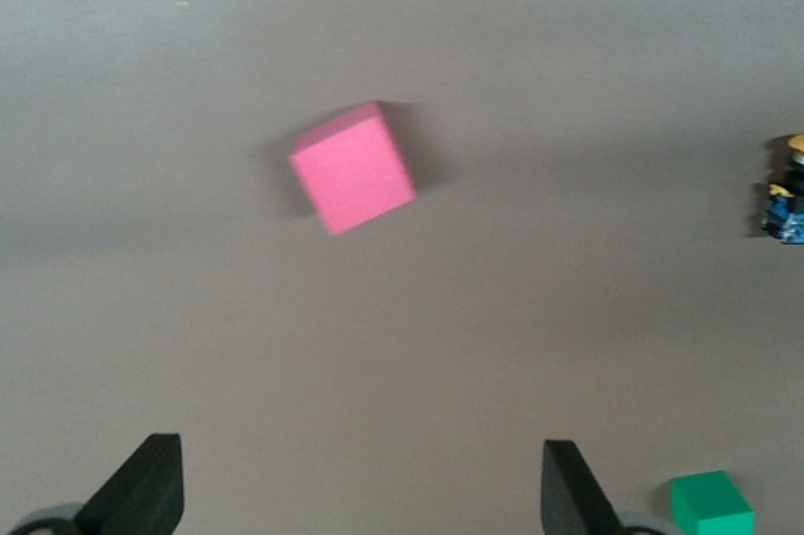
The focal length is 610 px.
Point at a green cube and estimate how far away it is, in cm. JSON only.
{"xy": [710, 510], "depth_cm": 53.0}
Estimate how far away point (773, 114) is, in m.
0.443
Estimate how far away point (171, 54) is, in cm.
40.7
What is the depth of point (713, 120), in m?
0.442
